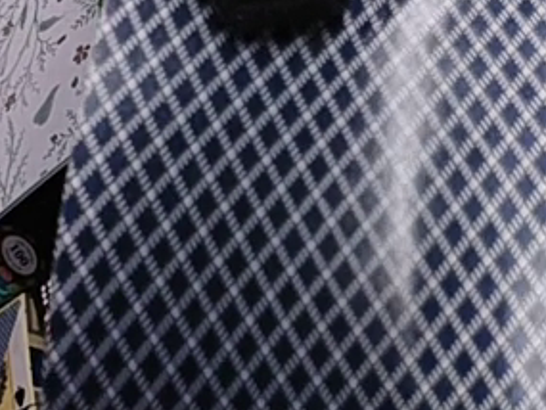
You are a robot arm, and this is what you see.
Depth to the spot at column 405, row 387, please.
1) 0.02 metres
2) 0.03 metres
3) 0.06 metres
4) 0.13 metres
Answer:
3
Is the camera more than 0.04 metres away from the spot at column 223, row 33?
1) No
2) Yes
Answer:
2
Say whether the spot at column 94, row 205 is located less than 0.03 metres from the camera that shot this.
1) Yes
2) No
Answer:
2
